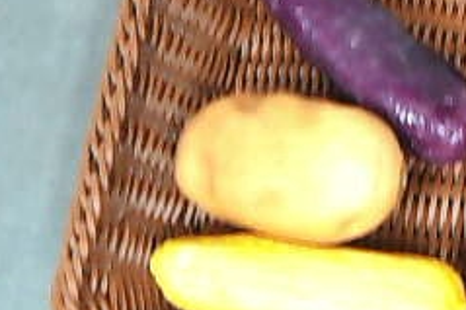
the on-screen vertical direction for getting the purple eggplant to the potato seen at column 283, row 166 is down
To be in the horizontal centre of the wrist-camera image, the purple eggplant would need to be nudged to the left.
